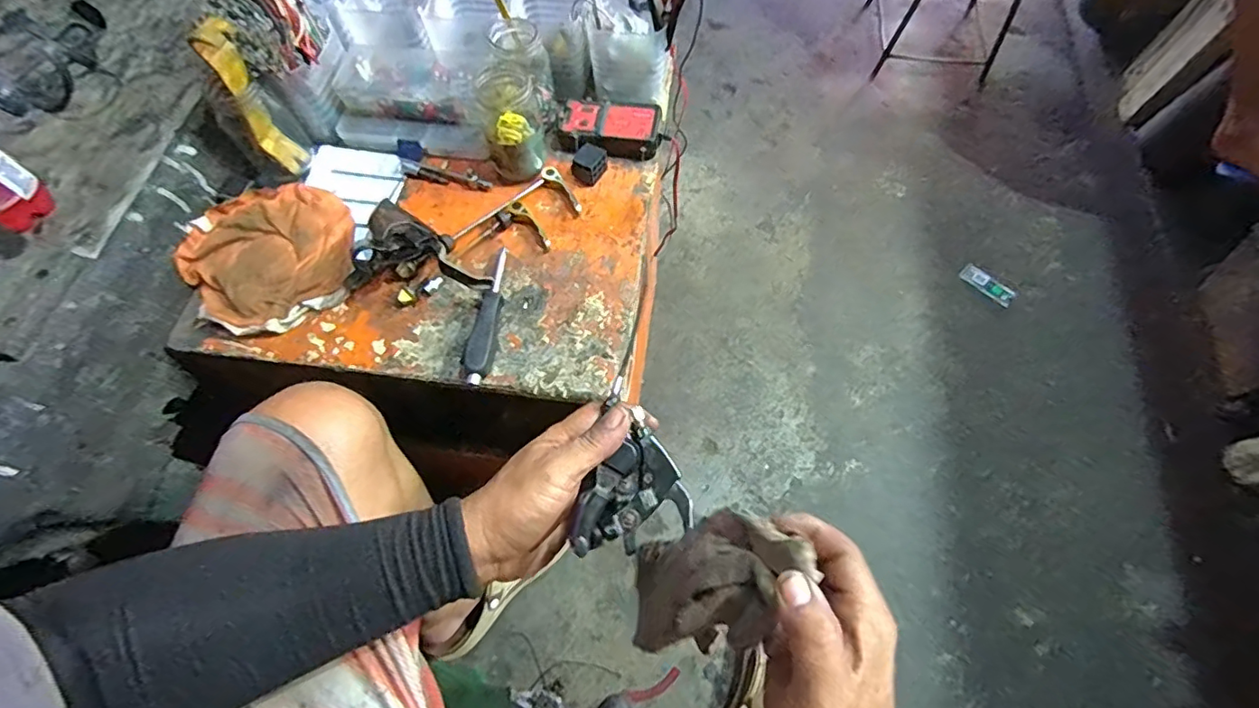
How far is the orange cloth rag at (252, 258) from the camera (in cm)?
57.2
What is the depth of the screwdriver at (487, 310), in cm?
54.1
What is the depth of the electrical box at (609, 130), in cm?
63.1
